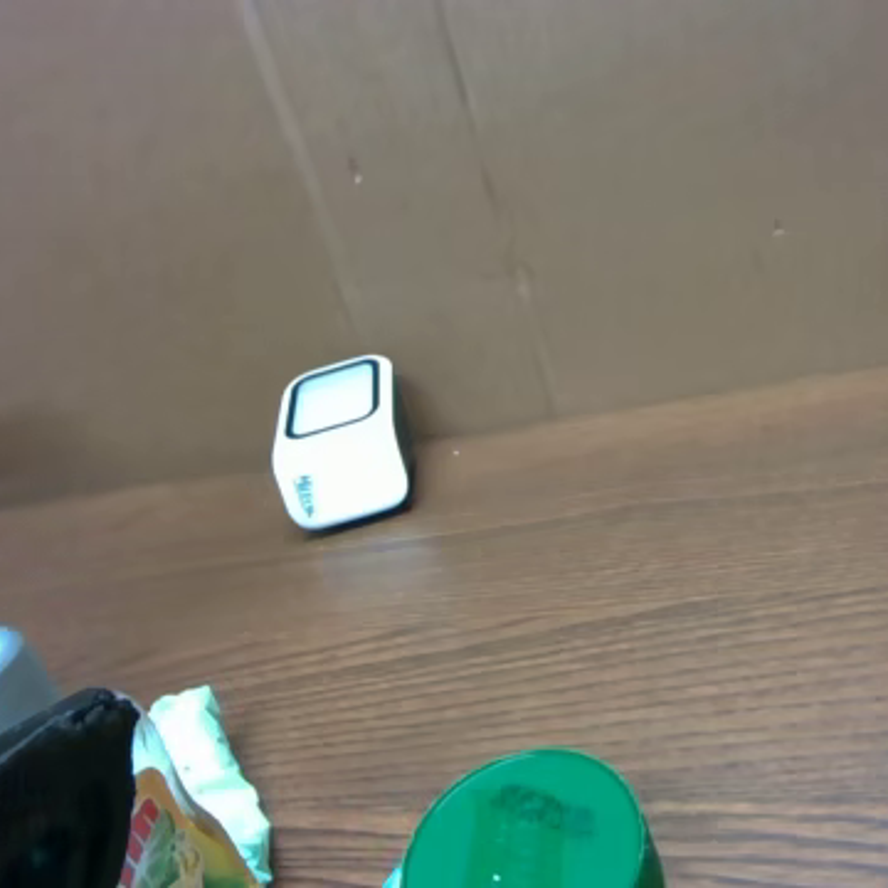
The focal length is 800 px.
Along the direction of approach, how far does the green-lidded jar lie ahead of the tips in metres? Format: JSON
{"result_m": 0.077}

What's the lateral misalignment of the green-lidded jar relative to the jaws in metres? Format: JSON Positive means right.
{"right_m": -0.005}

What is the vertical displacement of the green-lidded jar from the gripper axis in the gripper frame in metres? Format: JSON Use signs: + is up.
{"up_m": -0.108}

